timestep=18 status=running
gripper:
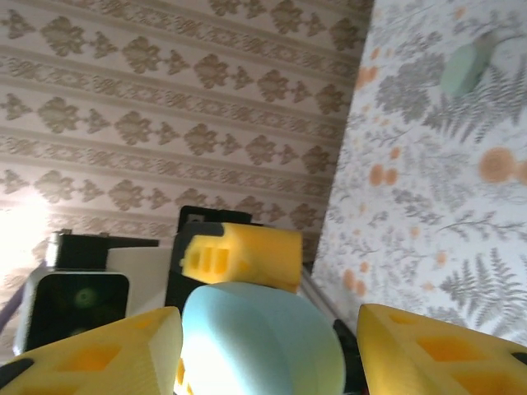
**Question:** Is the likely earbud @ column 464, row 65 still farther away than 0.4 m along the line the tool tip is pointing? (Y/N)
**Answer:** N

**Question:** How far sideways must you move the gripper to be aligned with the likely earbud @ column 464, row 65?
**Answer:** 0.241 m to the right

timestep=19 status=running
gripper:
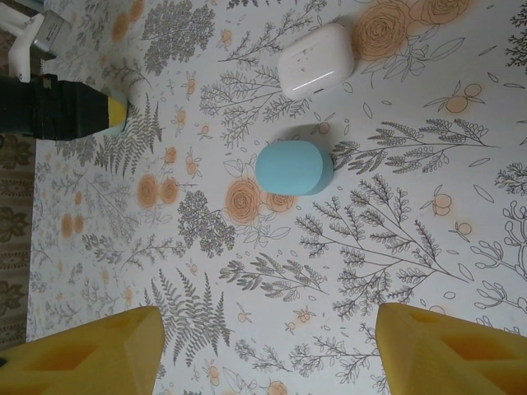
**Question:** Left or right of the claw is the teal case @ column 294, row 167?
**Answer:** right

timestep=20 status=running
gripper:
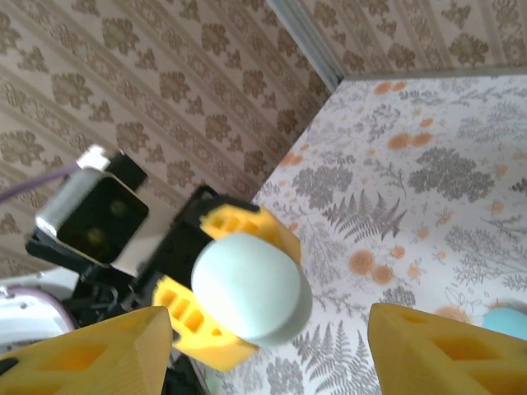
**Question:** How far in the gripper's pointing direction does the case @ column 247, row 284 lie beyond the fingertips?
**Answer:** 0.038 m

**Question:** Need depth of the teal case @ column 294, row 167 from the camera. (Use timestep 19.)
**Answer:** 0.233 m

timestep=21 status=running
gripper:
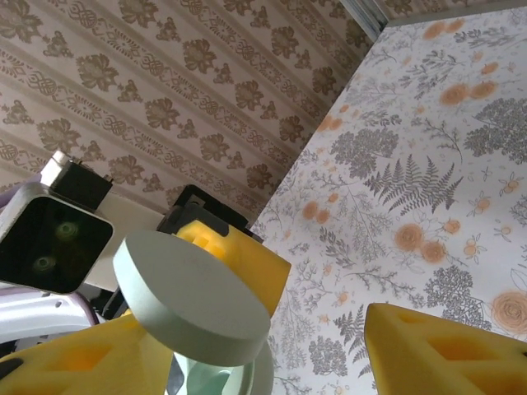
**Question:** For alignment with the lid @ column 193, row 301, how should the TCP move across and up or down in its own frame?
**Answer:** 0.019 m to the left, 0.016 m up

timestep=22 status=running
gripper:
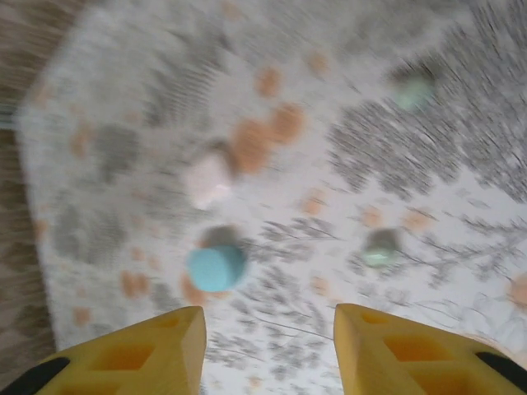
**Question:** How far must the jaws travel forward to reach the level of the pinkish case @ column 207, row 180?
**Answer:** 0.196 m

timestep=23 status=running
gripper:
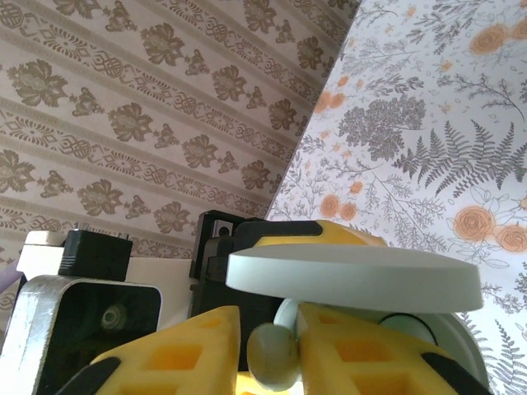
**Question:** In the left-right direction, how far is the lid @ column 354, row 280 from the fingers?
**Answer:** 0.015 m to the right

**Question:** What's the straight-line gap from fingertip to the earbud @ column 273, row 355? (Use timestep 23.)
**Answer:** 0.011 m

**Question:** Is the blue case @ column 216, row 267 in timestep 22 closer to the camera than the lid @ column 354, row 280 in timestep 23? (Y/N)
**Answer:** N

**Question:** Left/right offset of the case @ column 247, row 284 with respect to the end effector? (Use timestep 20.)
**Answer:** 0.009 m to the left

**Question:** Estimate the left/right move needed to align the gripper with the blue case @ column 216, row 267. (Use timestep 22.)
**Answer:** 0.043 m to the left

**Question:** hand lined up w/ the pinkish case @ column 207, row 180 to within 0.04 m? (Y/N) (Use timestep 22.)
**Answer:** N

